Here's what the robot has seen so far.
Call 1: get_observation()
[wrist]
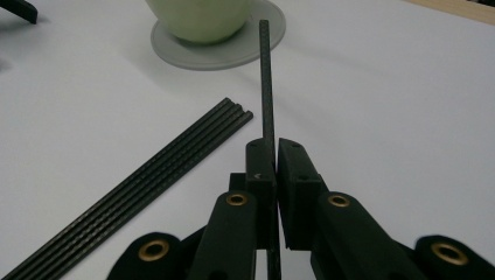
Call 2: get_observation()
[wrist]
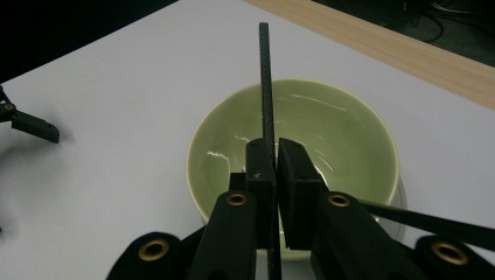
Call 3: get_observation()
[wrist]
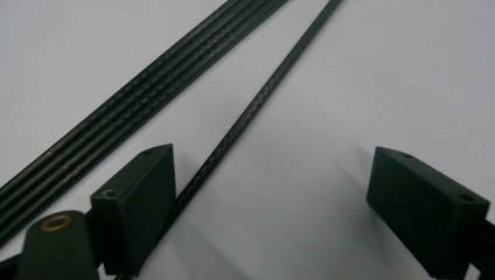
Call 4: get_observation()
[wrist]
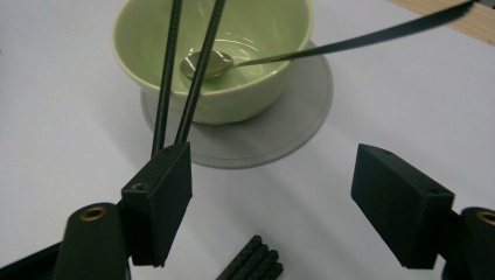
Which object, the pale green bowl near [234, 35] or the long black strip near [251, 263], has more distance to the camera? the pale green bowl
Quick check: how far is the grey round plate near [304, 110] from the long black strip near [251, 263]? 12 centimetres
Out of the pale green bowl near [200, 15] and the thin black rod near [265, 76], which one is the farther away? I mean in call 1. the pale green bowl
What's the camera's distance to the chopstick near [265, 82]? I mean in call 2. 13 centimetres
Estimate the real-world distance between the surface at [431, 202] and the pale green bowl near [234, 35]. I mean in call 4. 19 centimetres
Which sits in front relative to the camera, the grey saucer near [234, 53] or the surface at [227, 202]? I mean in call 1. the surface at [227, 202]
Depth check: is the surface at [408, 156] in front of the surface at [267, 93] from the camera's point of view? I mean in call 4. no
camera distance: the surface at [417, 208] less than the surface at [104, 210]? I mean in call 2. yes
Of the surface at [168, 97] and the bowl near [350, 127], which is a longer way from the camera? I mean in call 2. the surface at [168, 97]
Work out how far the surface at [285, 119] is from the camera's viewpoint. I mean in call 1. 22 centimetres
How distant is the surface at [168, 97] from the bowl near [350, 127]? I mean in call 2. 21 centimetres
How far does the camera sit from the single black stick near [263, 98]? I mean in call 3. 12 centimetres
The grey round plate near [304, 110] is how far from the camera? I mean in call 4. 20 centimetres
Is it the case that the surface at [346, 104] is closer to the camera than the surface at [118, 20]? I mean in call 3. yes
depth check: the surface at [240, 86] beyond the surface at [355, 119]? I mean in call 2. yes
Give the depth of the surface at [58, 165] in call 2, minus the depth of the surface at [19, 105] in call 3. 14 centimetres
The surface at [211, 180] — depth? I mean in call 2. 18 centimetres
